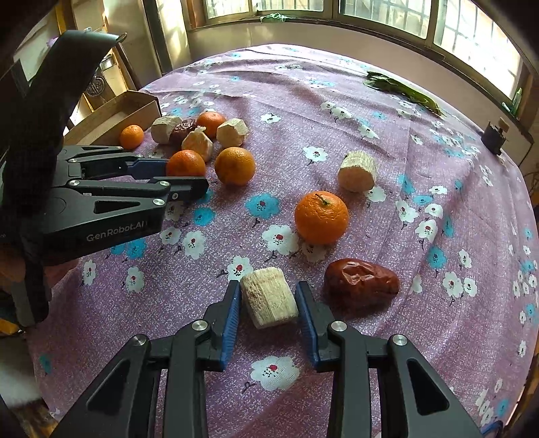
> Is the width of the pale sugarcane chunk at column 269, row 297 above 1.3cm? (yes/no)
Yes.
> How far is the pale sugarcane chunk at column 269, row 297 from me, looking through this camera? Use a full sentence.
Along the camera's viewing axis, the pale sugarcane chunk at column 269, row 297 is 10.2cm out.
